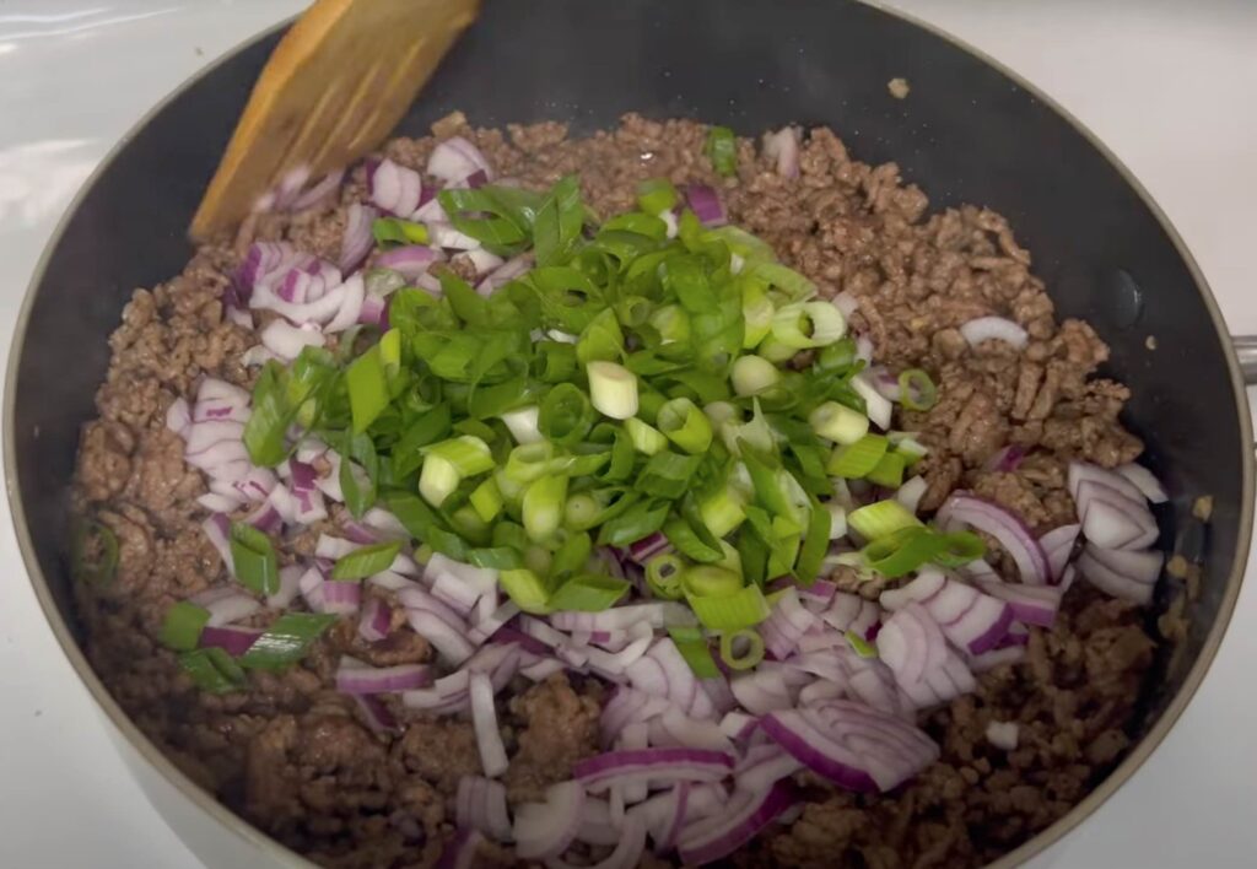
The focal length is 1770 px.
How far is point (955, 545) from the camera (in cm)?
45.1
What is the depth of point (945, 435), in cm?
48.1
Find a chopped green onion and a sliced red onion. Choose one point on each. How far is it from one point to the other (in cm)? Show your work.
Chopped green onion: at (285, 641), depth ≈ 43.5 cm
Sliced red onion: at (852, 744), depth ≈ 42.3 cm
Gap across the image ≈ 14.0 cm
Depth gap = 43.5 - 42.3 = 1.2 cm
Total distance = √(gap across the image² + depth gap²) = √(14.0² + 1.2²) = 14.1 cm
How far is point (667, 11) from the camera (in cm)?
50.9
